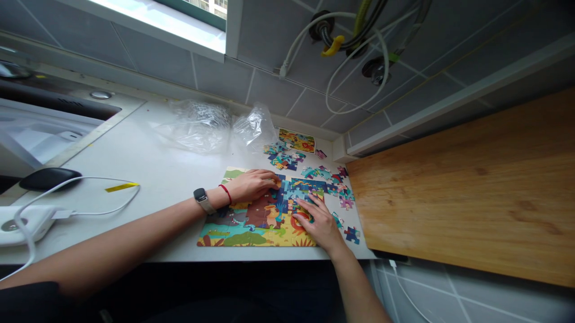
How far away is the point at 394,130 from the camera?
392 millimetres

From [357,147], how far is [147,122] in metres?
0.638

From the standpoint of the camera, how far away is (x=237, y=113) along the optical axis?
18.43 inches

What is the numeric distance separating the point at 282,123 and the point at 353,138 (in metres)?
0.287

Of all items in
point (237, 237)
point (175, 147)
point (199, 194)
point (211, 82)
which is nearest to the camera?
point (199, 194)

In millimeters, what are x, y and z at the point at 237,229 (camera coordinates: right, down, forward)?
(-105, 217, 316)

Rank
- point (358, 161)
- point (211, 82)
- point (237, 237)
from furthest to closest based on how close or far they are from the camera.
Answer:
point (358, 161)
point (211, 82)
point (237, 237)

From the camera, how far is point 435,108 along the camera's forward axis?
31.4 cm

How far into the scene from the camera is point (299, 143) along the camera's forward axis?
0.539 metres

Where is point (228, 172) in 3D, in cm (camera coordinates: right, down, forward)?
(-15.1, 5.8, 38.2)

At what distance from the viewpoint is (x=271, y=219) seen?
1.152ft

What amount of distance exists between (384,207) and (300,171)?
10.78 inches

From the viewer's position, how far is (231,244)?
0.299m

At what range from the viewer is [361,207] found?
44.8 cm

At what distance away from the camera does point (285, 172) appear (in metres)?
0.449

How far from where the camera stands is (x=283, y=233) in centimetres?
34.3

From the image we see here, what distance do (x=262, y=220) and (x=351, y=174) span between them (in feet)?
1.263

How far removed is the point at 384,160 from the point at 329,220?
0.310m

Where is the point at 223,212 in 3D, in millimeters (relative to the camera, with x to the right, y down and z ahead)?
(-138, 168, 321)

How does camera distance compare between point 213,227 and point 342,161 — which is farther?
point 342,161

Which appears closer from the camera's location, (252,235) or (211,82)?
(252,235)

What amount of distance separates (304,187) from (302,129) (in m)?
0.314

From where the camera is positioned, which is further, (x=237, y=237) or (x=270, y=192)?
(x=270, y=192)
